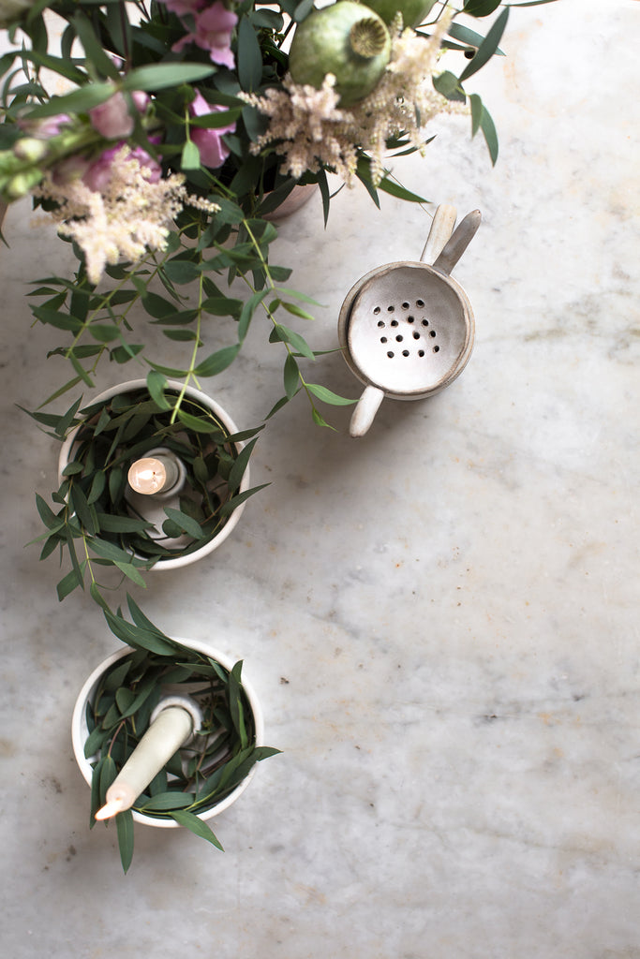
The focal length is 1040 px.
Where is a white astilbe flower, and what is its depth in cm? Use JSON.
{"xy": [365, 119], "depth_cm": 52.5}
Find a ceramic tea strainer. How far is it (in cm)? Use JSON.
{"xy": [409, 321], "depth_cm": 69.1}
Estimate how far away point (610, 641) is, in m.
0.749
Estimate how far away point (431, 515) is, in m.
0.745
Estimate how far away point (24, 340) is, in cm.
75.1
